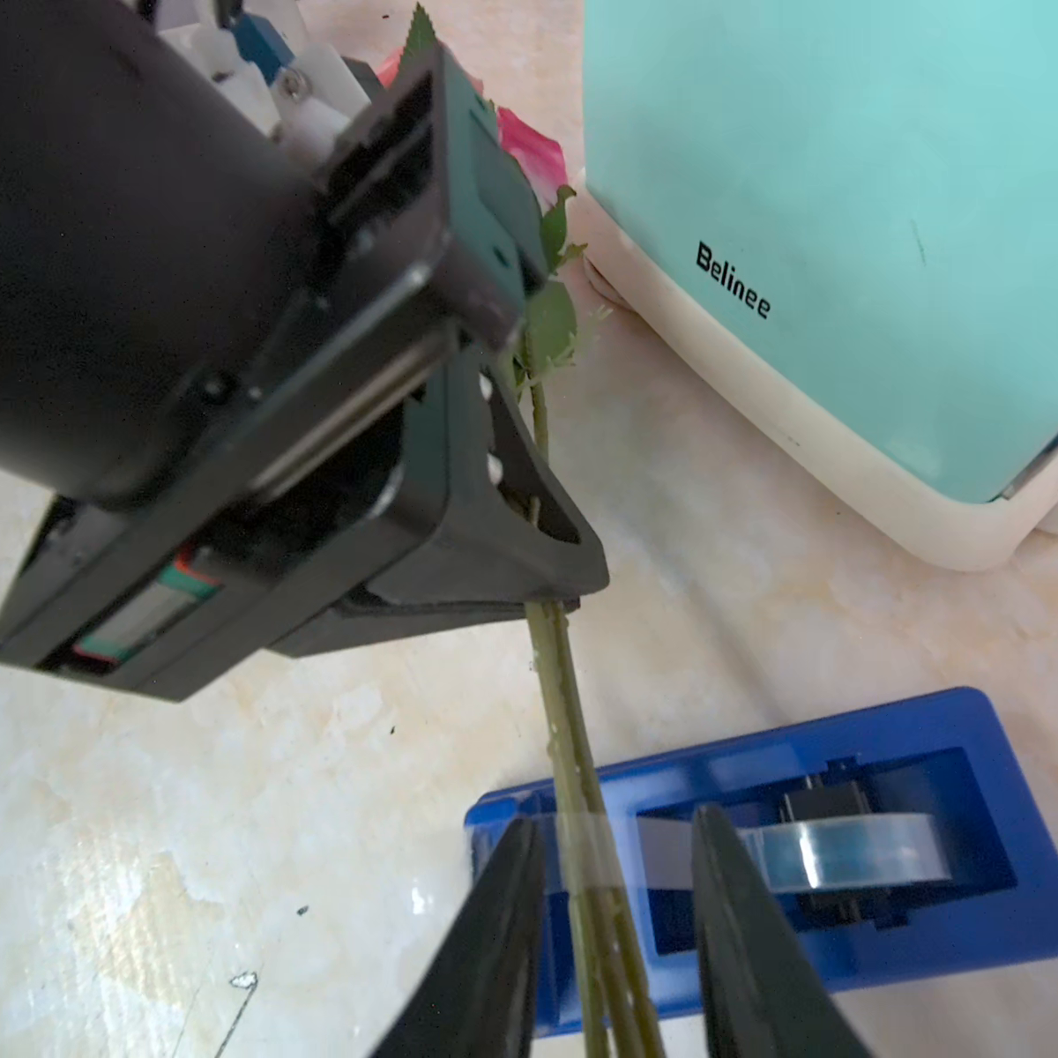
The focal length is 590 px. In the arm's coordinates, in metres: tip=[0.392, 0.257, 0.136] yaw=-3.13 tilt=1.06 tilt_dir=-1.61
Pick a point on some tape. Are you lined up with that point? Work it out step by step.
Tape: pixel (854, 851)
Spot straight below the gripper: (613, 857)
Offset right in the picture: about 0.055 m
Offset up in the picture: about 0.004 m
Picture right, in the arm's axes = (cos(yaw), sin(yaw)) = (cos(-3.13), sin(-3.13)) = (-1.000, -0.012)
Picture up, in the arm's axes = (-sin(yaw), cos(yaw)) = (0.012, -1.000)
Move = offset right * picture right + offset up * picture up = 0.055 * (-1.000, -0.012) + 0.004 * (0.012, -1.000) = (-0.055, -0.005) m
New position = tip + move = (0.392, 0.257) + (-0.055, -0.005) = (0.337, 0.252) m
Length of the move = sqrt((-0.055)^2 + (-0.005)^2) = 0.055 m
Lined up (within 0.02 m)? 0.055 >= 0.02, so no
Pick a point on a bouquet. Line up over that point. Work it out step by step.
Bouquet: pixel (564, 713)
Spot straight below the gripper: (613, 857)
Offset right in the picture: about -0.010 m
Offset up in the picture: about 0.026 m
Picture right, in the arm's axes = (cos(yaw), sin(yaw)) = (cos(-3.13), sin(-3.13)) = (-1.000, -0.012)
Picture up, in the arm's axes = (-sin(yaw), cos(yaw)) = (0.012, -1.000)
Move = offset right * picture right + offset up * picture up = -0.010 * (-1.000, -0.012) + 0.026 * (0.012, -1.000) = (0.010, -0.026) m
New position = tip + move = (0.392, 0.257) + (0.010, -0.026) = (0.402, 0.231) m
Length of the move = sqrt(0.010^2 + (-0.026)^2) = 0.028 m
Lined up before moving (within 0.02 m)? 0.028 >= 0.02, so no
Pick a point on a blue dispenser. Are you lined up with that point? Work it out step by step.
Blue dispenser: pixel (1028, 824)
Spot straight below the gripper: (613, 857)
Offset right in the picture: about 0.109 m
Offset up in the picture: about 0.012 m
Picture right, in the arm's axes = (cos(yaw), sin(yaw)) = (cos(-3.13), sin(-3.13)) = (-1.000, -0.012)
Picture up, in the arm's axes = (-sin(yaw), cos(yaw)) = (0.012, -1.000)
Move = offset right * picture right + offset up * picture up = 0.109 * (-1.000, -0.012) + 0.012 * (0.012, -1.000) = (-0.109, -0.013) m
New position = tip + move = (0.392, 0.257) + (-0.109, -0.013) = (0.283, 0.244) m
Length of the move = sqrt((-0.109)^2 + (-0.013)^2) = 0.110 m
Lined up (within 0.02 m)? 0.110 >= 0.02, so no
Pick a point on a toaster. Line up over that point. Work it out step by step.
Toaster: pixel (936, 227)
Spot straight below the gripper: (613, 857)
Offset right in the picture: about 0.093 m
Offset up in the picture: about 0.151 m
Picture right, in the arm's axes = (cos(yaw), sin(yaw)) = (cos(-3.13), sin(-3.13)) = (-1.000, -0.012)
Picture up, in the arm's axes = (-sin(yaw), cos(yaw)) = (0.012, -1.000)
Move = offset right * picture right + offset up * picture up = 0.093 * (-1.000, -0.012) + 0.151 * (0.012, -1.000) = (-0.091, -0.152) m
New position = tip + move = (0.392, 0.257) + (-0.091, -0.152) = (0.301, 0.105) m
Length of the move = sqrt((-0.091)^2 + (-0.152)^2) = 0.177 m
Lined up before moving (within 0.02 m)? 0.177 >= 0.02, so no
